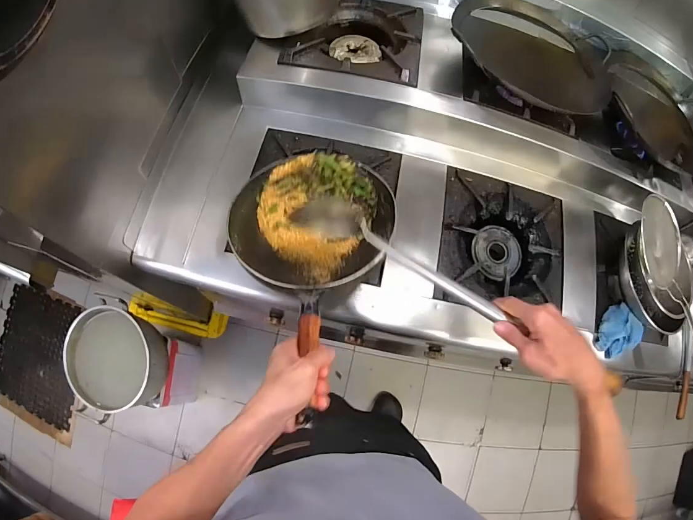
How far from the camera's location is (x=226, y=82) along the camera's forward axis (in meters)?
0.843

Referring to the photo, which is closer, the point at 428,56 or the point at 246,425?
the point at 246,425

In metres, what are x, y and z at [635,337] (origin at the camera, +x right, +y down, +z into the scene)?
(0.661, 0.174, 0.665)

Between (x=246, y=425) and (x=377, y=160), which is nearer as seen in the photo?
(x=246, y=425)

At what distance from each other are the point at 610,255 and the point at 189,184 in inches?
40.55

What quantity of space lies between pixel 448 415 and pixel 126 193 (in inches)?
52.60

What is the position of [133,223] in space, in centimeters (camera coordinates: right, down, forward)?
(-42.6, -7.3, 67.8)

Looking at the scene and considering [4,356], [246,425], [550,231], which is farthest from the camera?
[4,356]

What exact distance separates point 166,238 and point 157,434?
974mm

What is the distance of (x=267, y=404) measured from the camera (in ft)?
1.172

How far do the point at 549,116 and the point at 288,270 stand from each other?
0.663 meters

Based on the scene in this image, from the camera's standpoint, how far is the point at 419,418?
1382mm

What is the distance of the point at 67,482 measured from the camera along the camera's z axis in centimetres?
111.2

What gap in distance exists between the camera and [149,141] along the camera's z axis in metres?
0.669

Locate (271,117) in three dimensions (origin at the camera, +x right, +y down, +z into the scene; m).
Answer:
(-0.172, -0.339, 0.847)

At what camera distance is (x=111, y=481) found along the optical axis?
3.729ft

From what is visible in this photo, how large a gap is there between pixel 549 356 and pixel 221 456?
362 millimetres

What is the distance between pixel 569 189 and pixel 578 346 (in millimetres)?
622

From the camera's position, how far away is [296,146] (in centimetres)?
79.6

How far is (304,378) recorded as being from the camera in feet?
1.253

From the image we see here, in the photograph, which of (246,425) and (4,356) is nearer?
(246,425)

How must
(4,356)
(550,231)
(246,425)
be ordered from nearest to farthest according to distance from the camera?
1. (246,425)
2. (550,231)
3. (4,356)

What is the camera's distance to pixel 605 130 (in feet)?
2.562
